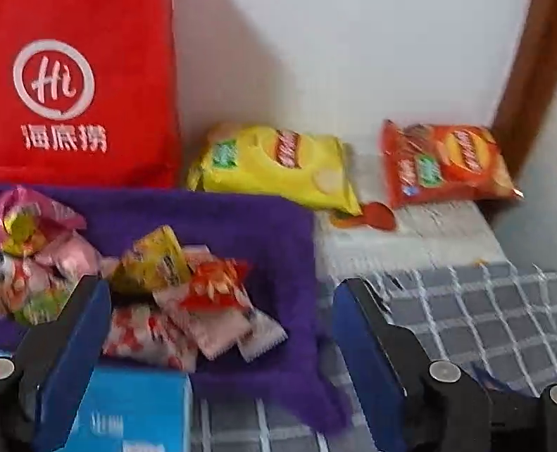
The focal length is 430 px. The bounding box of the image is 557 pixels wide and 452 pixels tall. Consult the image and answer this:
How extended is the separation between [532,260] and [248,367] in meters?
0.466

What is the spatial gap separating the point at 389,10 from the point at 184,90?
26.6 centimetres

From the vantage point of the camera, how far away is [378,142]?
1.945 feet

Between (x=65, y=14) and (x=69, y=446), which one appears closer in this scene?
(x=69, y=446)

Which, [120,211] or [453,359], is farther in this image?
[120,211]

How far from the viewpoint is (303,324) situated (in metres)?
0.336

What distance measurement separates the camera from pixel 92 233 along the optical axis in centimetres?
41.8

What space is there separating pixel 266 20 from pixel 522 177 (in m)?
0.442

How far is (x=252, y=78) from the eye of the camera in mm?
498

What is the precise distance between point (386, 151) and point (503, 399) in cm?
49.7

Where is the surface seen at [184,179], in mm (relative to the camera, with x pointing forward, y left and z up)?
(500, 111, 54)

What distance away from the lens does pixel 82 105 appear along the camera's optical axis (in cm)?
37.4

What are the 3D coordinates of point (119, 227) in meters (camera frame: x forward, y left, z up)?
(0.428, 0.163, -0.003)

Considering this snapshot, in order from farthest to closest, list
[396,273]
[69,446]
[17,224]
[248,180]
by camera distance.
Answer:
1. [248,180]
2. [396,273]
3. [17,224]
4. [69,446]

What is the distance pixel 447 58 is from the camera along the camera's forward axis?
51.3 cm

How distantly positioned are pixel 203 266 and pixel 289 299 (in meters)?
0.076

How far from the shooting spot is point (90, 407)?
0.240m

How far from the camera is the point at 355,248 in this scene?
18.07 inches

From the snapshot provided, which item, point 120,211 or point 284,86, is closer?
point 120,211

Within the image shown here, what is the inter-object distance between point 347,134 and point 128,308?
37.3cm

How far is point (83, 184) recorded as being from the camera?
43.5 centimetres

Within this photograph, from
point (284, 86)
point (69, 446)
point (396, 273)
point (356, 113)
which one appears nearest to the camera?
point (69, 446)

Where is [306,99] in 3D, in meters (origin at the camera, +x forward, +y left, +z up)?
(0.529, -0.037, 0.157)
